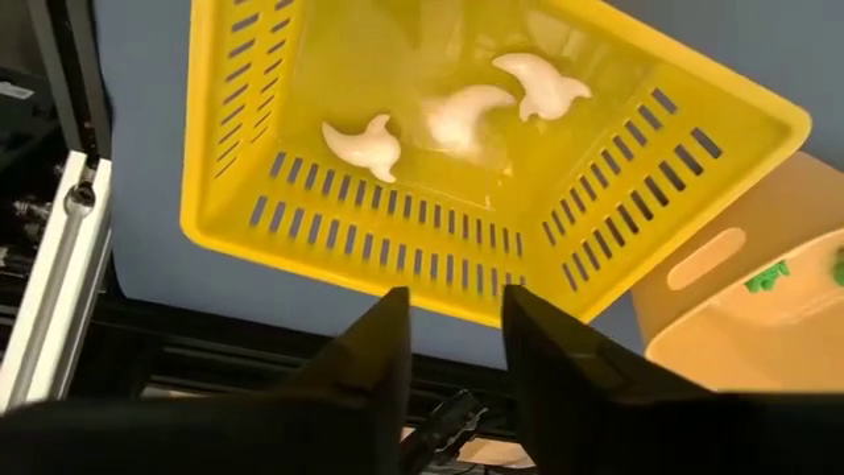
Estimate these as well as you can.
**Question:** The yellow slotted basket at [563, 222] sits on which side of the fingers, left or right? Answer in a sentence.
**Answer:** For alignment with the yellow slotted basket, the direction of travel is right.

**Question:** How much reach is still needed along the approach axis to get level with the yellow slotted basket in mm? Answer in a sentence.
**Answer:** To be level with the yellow slotted basket, the gripper must still advance 79 millimetres.

